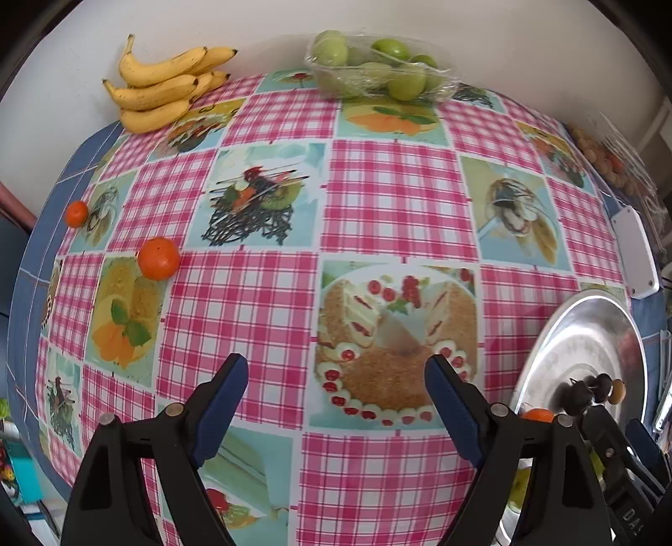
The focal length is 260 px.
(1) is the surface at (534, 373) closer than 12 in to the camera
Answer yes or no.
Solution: yes
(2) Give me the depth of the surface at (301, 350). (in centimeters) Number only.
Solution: 16.6
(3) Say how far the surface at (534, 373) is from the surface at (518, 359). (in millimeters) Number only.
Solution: 19
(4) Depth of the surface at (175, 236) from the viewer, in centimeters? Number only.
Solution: 20.0
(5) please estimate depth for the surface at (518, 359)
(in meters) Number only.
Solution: 0.153
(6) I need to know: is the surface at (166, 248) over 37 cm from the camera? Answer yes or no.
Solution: no
